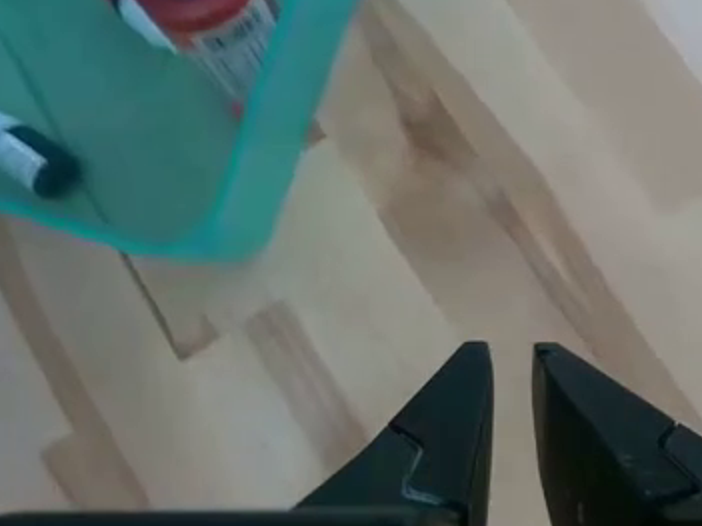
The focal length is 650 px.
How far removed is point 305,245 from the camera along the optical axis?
247 mm

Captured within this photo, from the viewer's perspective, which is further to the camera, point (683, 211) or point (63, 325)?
point (63, 325)

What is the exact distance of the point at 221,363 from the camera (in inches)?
9.59

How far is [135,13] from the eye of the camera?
0.842 feet

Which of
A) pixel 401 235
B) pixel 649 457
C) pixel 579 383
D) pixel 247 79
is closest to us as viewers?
pixel 649 457

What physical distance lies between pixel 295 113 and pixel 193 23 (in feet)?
0.170

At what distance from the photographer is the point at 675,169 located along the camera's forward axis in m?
0.228

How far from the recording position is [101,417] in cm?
24.7

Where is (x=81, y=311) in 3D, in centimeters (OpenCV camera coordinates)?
(-9.7, 1.8, 25.7)

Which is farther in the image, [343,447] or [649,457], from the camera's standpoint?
[343,447]

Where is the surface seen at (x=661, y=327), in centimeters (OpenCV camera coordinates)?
(11.0, 2.3, 21.8)

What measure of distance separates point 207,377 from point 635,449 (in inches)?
7.68

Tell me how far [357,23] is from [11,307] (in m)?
0.167

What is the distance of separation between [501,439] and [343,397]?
57 millimetres

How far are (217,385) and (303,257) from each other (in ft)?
0.179

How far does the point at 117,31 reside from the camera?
0.275m

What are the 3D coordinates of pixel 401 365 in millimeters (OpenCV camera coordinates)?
(18, 36, 232)

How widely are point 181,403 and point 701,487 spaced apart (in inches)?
8.22

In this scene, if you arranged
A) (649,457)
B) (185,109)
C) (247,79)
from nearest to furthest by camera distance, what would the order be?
(649,457), (247,79), (185,109)

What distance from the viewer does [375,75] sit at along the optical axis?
0.255 metres

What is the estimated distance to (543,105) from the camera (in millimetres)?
241

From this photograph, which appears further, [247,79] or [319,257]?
[319,257]

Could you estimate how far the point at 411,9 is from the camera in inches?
10.16
